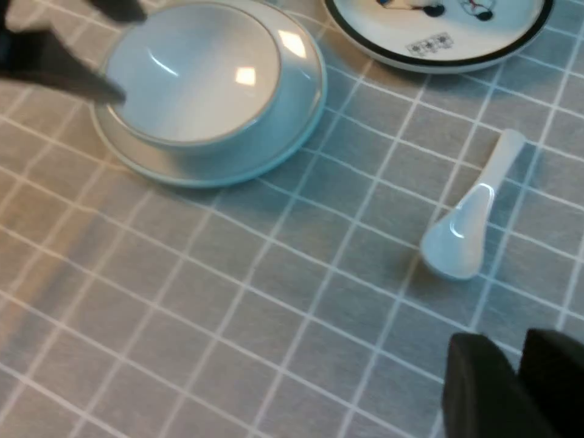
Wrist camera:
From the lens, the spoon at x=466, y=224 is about 0.37 meters away.
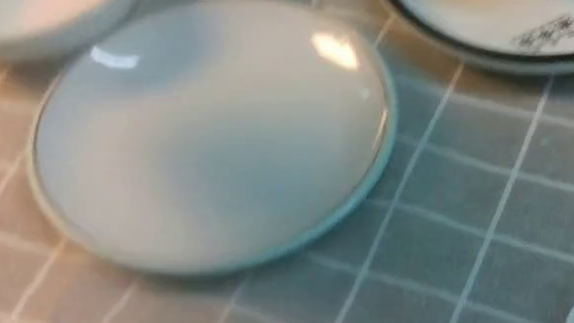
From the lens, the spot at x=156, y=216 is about 0.43 meters away.
